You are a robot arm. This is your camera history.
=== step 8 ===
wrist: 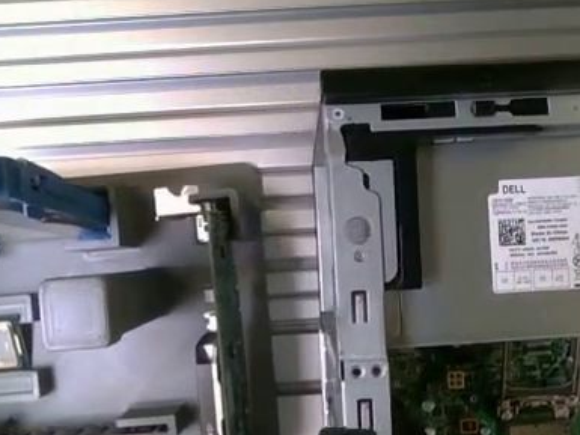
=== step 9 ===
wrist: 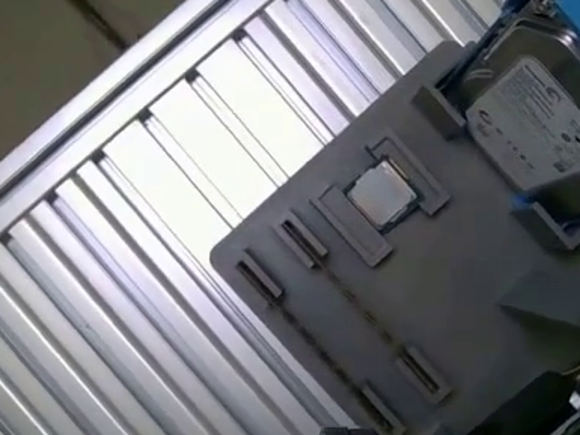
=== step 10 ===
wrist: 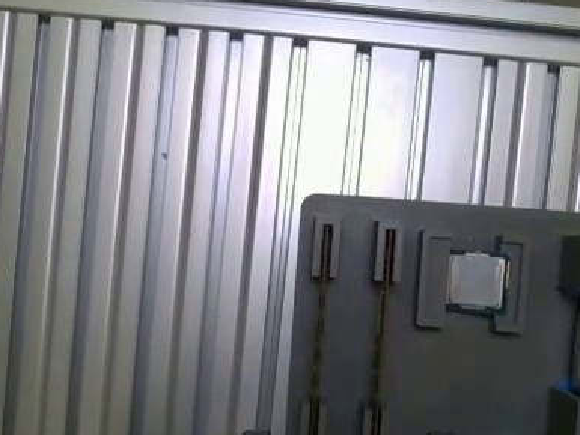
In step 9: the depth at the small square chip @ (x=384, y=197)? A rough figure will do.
About 36 centimeters from the camera.
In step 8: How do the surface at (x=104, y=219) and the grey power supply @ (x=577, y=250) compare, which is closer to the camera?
The closer one is the grey power supply @ (x=577, y=250).
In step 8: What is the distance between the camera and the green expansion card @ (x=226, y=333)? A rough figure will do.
About 31 centimeters from the camera.
